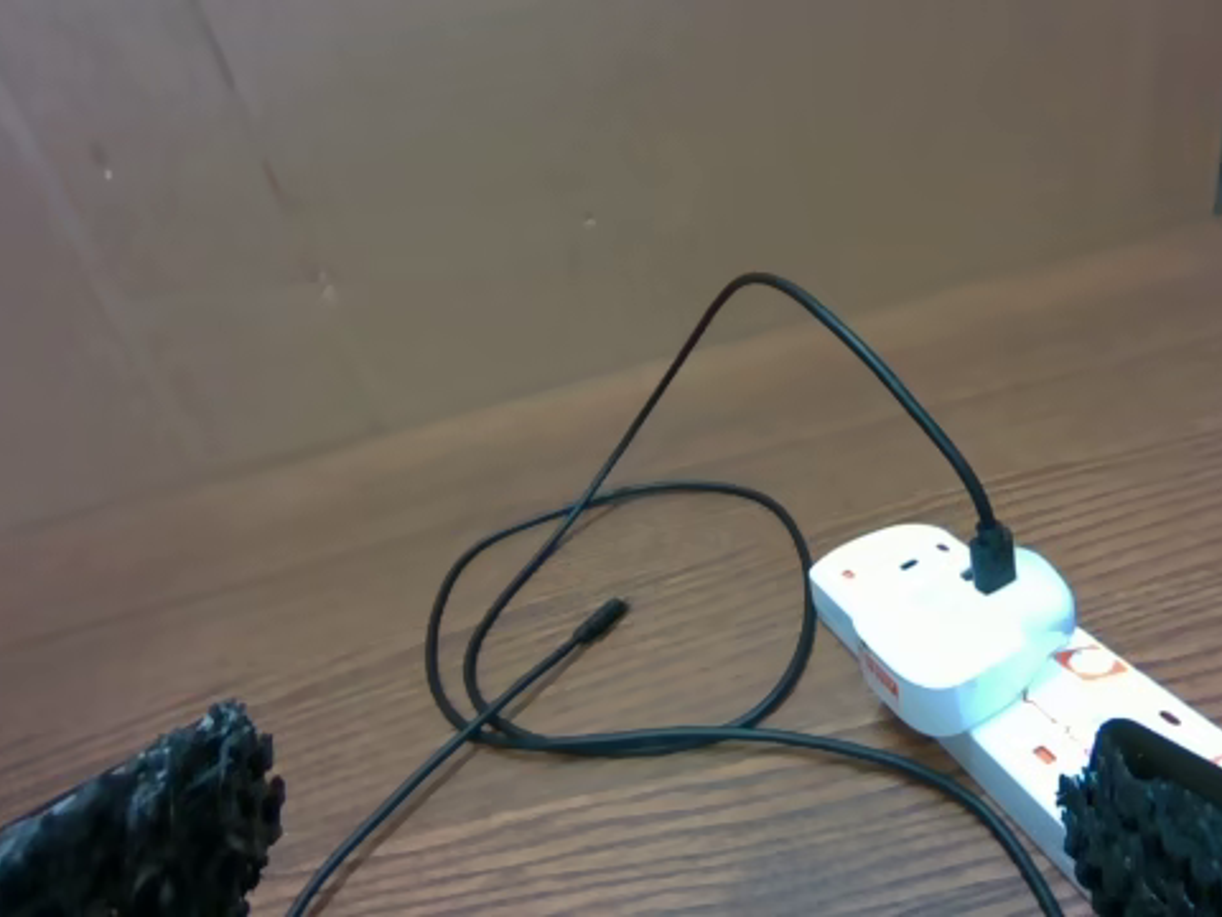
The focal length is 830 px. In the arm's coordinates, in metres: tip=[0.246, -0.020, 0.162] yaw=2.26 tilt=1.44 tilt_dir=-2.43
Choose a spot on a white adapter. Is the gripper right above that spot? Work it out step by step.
White adapter: pixel (938, 612)
Going straight down, the gripper lands: below the image
Gap right in the image ≈ 0.057 m
Gap up in the image ≈ 0.143 m
Image right, in the arm's axes = (cos(yaw), sin(yaw)) = (cos(2.26), sin(2.26)) = (-0.636, 0.772)
Image up, in the arm's axes = (-sin(yaw), cos(yaw)) = (-0.772, -0.636)
Move = gap right × image right + gap up × image up = 0.057 × (-0.636, 0.772) + 0.143 × (-0.772, -0.636) = (-0.147, -0.047) m
New position = tip + move = (0.246, -0.020) + (-0.147, -0.047) = (0.099, -0.067) m
Distance to move = √((-0.147)² + (-0.047)²) = 0.154 m
Lined up (within 0.02 m)? 0.154 ≥ 0.02, so no
